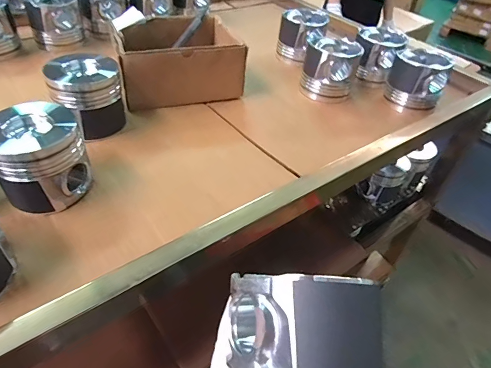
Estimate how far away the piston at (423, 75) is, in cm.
64.2
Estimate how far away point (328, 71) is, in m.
0.612
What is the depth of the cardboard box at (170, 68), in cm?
62.0
